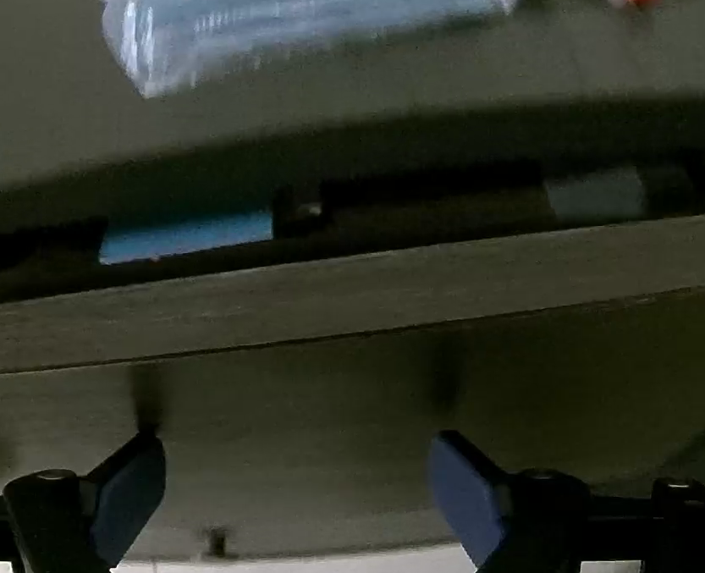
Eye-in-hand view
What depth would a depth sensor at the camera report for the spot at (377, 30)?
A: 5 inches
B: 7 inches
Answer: A: 5 inches
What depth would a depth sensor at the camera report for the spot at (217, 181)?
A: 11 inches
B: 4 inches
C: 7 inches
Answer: B: 4 inches
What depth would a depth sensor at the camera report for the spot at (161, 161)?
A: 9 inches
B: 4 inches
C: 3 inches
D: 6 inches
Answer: B: 4 inches
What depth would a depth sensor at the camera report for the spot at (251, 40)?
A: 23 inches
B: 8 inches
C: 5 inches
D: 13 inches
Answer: C: 5 inches
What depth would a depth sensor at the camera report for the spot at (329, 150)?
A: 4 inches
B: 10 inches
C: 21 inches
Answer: A: 4 inches
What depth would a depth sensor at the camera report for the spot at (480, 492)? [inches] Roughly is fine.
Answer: 4 inches
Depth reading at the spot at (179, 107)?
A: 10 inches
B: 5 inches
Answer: B: 5 inches
